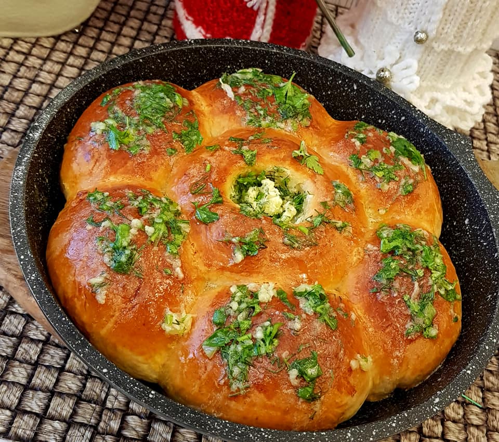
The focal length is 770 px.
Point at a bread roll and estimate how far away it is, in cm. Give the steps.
Location: (252, 249)
Endpoints: (62, 168), (455, 339)
Size in the image = √((455 − 62)² + (339 − 168)²) = 429 px
True size ≈ 23.0 cm
Distance from the camera = focal length × true size ÷ size in the image = 770 × 23.0 ÷ 429 = 41.3 cm
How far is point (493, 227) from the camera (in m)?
0.45
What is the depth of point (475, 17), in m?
0.50
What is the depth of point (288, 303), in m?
0.39
